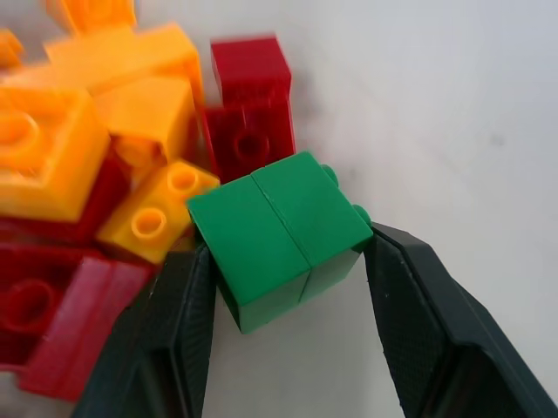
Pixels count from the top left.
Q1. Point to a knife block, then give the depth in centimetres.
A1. I don't see any knife block in this image.

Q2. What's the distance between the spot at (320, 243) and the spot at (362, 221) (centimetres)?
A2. approximately 1.4cm

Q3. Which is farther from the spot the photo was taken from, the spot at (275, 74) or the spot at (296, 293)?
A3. the spot at (275, 74)

